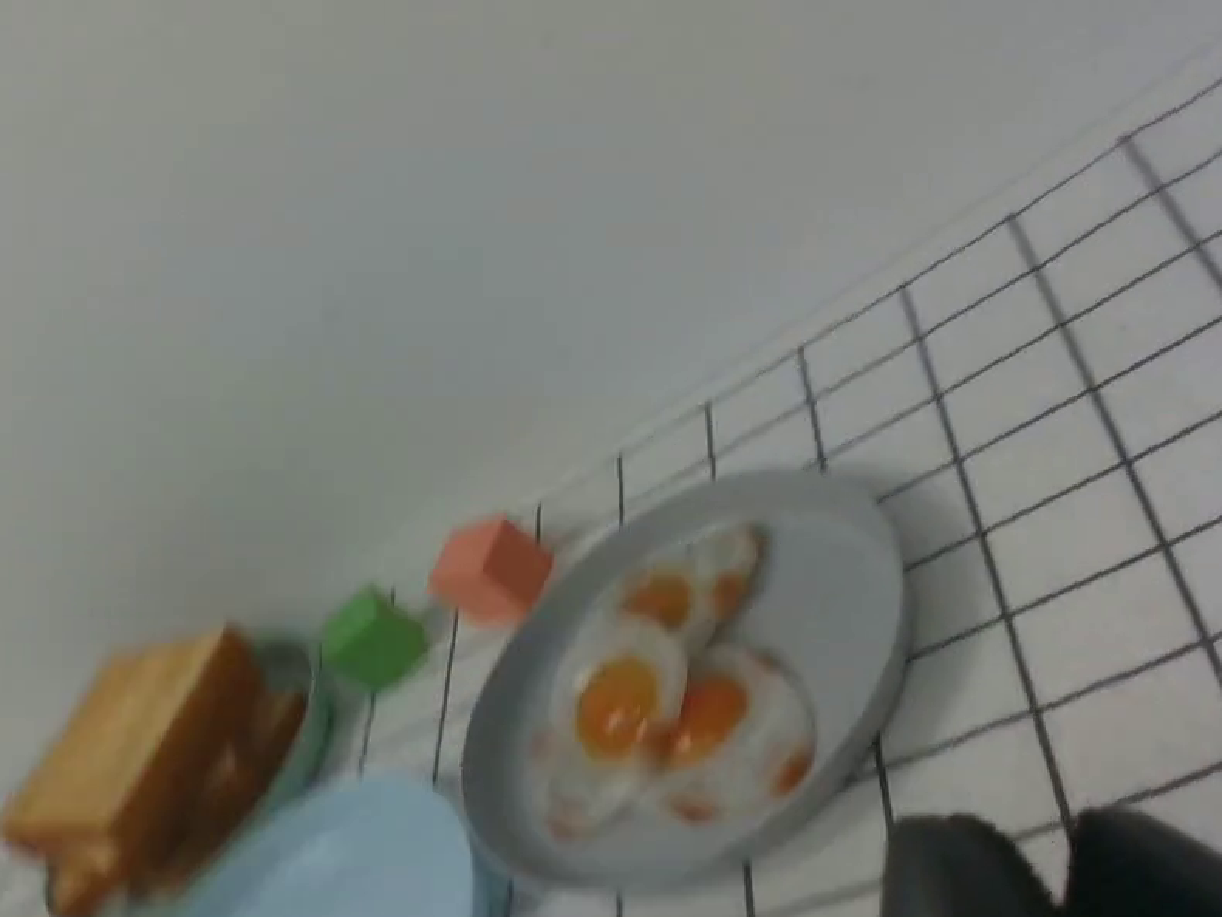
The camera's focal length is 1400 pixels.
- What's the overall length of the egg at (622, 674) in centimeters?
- It's 8.3 centimeters long.
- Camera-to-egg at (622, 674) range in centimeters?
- Depth: 50.3 centimeters.
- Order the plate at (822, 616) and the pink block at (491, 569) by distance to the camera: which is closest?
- It looks like the plate is nearer.
